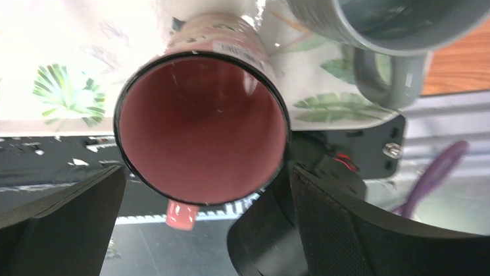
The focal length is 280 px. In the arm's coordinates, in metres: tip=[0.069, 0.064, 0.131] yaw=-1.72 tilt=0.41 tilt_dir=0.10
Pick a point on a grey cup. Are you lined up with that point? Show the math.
Grey cup: at (399, 18)
Going straight down, the gripper lands at: (222, 102)
Offset right in the picture ≈ 0.122 m
Offset up in the picture ≈ 0.069 m
Picture right, in the arm's axes = (cos(yaw), sin(yaw)) = (cos(-1.72), sin(-1.72)) = (-0.149, -0.989)
Picture up, in the arm's axes = (-sin(yaw), cos(yaw)) = (0.989, -0.149)
Move = offset right * picture right + offset up * picture up = 0.122 * (-0.149, -0.989) + 0.069 * (0.989, -0.149) = (0.050, -0.131) m
Target = tip + move = (0.069, 0.064) + (0.050, -0.131) = (0.119, -0.067) m
Distance to move = sqrt(0.050^2 + (-0.131)^2) = 0.140 m
Lined up (within 0.02 m)? 0.140 >= 0.02, so no
